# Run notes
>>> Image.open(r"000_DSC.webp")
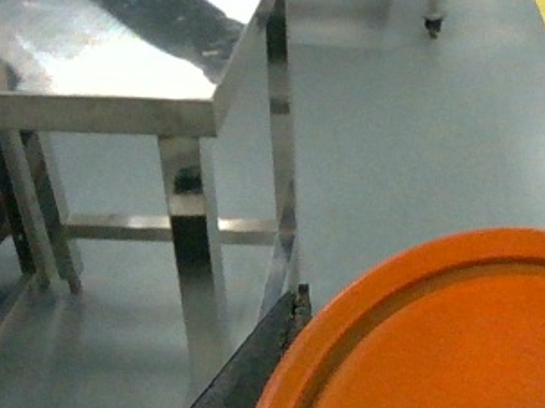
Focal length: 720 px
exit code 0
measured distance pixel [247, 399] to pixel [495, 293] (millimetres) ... 27
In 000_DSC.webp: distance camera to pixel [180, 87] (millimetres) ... 665
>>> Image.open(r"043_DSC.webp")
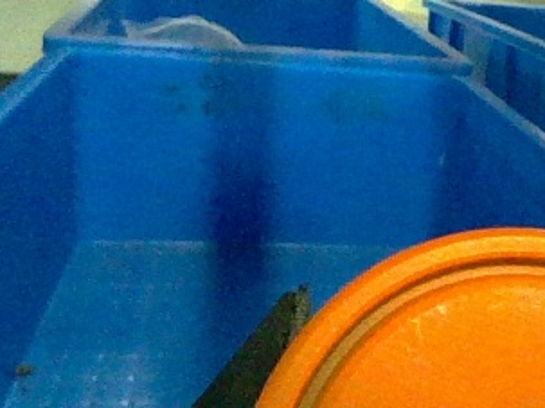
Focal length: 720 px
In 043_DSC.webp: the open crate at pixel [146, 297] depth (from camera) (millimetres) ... 535
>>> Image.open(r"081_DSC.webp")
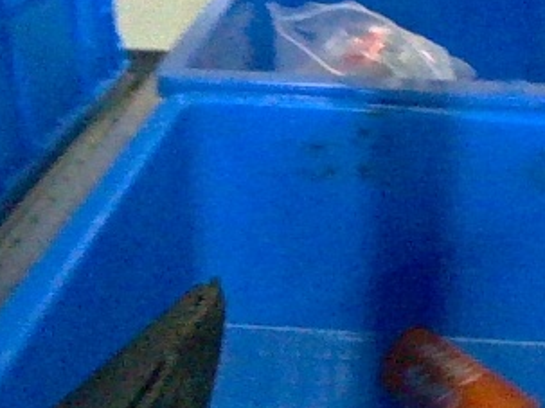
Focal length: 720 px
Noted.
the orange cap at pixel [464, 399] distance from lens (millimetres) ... 379
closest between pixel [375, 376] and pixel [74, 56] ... pixel [375, 376]
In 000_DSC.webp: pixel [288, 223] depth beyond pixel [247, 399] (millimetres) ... 1357
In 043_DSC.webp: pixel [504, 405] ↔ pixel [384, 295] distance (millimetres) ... 14
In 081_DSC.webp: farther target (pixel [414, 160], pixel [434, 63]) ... pixel [434, 63]
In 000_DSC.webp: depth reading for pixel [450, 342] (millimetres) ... 67
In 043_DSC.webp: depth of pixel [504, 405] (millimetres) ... 60
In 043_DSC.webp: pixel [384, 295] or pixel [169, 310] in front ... pixel [384, 295]
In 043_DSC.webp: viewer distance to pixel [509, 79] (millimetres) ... 761
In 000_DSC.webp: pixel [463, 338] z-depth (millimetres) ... 67
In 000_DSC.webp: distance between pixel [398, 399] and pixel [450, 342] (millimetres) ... 7
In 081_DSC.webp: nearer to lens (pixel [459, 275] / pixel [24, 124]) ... pixel [459, 275]
